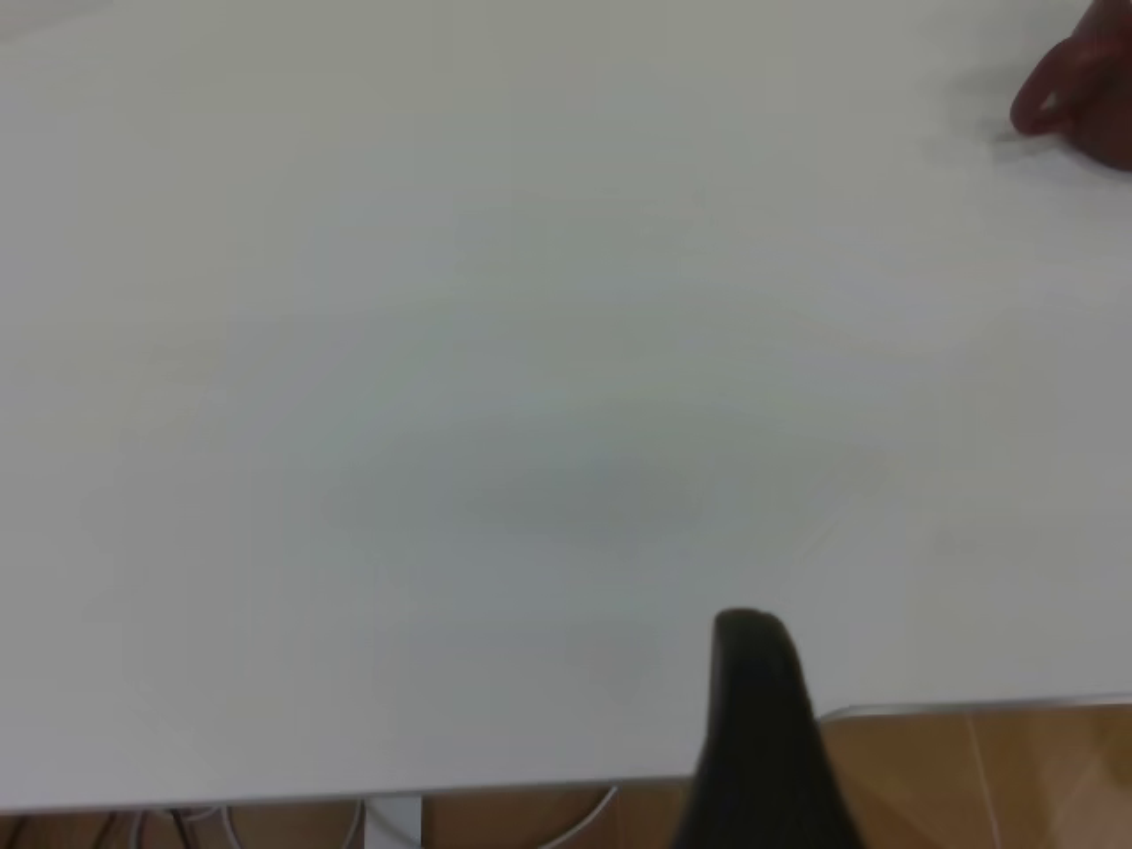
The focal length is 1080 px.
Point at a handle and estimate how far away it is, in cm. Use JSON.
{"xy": [1067, 71], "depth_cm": 51.0}
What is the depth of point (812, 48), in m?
0.595
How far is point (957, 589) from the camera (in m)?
0.456
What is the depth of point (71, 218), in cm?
55.4
